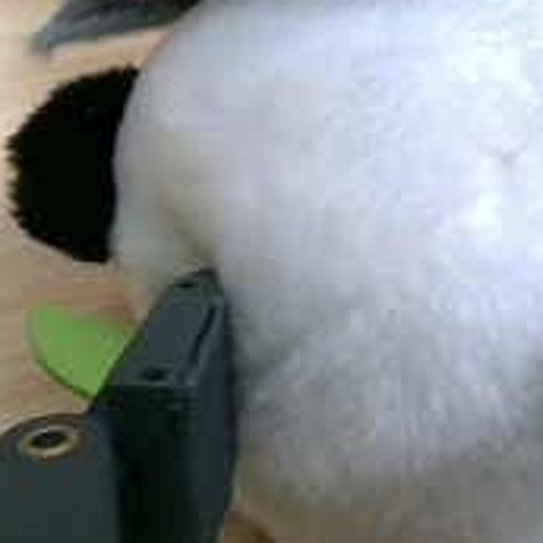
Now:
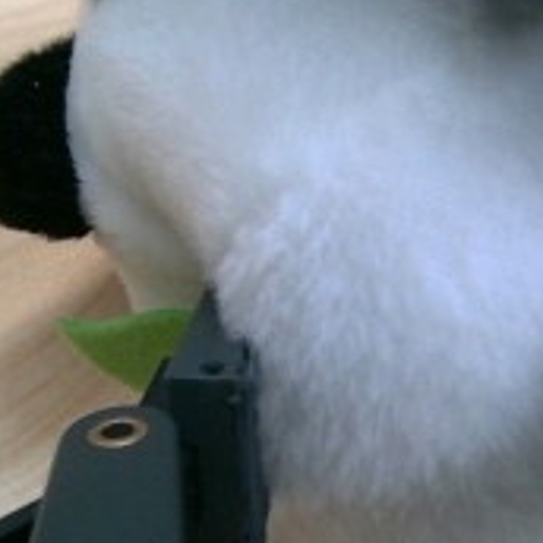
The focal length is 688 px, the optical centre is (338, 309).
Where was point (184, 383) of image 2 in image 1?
on the gripper
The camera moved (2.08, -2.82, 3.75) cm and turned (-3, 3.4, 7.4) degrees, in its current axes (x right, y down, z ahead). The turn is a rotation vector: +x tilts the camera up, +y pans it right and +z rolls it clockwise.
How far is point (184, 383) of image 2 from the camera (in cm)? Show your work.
In image 1: it moves with the camera, so can't triangulate
Depth ≈ 7.4 cm
